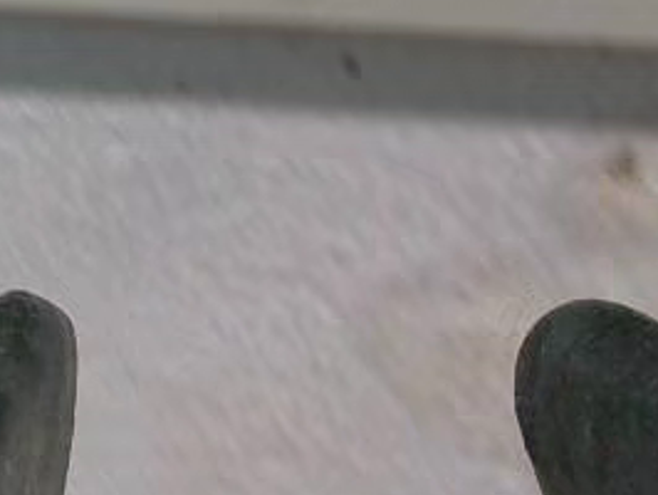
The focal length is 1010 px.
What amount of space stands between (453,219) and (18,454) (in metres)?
0.072

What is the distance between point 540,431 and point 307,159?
47 millimetres

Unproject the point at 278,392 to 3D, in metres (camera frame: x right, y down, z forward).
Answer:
(-0.007, 0.021, 0.144)

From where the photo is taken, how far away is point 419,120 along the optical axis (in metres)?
0.125

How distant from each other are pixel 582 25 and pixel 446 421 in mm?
56

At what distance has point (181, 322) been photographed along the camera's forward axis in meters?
0.143

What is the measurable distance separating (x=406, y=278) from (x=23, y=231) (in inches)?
2.18

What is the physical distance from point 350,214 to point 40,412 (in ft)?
0.202

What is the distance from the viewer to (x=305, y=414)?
0.475 ft

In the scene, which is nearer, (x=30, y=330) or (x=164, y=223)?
(x=30, y=330)

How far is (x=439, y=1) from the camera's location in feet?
0.373

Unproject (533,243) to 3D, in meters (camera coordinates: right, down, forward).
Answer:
(0.025, 0.000, 0.129)

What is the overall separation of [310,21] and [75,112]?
0.120ft

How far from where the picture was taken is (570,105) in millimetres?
121

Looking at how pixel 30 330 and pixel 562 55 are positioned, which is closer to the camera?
pixel 30 330

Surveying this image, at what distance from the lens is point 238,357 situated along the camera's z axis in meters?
0.143

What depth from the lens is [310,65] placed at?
125 mm

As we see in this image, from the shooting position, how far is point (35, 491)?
0.076 meters

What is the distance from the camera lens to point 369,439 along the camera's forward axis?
14.4 centimetres

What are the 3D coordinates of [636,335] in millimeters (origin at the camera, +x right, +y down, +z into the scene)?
(27, 8, 94)
